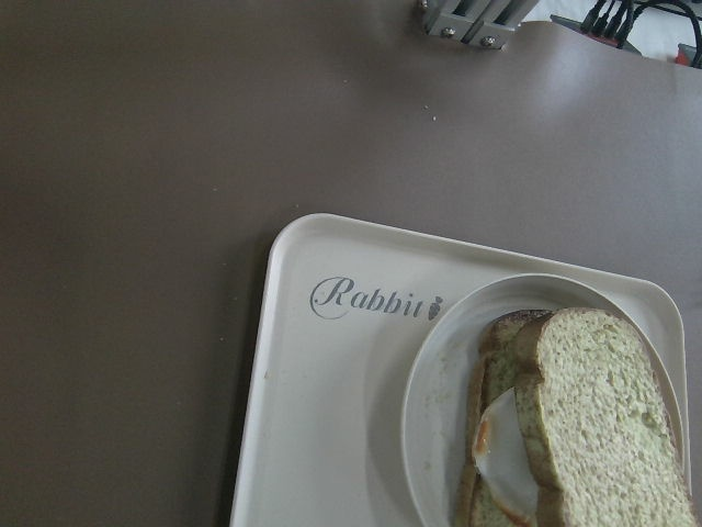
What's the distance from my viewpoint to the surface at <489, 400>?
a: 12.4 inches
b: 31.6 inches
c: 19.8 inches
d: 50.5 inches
a: 12.4 inches
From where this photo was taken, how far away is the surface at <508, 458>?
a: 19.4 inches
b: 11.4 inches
b: 11.4 inches
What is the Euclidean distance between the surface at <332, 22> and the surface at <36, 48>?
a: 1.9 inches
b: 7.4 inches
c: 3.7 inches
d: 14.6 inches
b: 7.4 inches
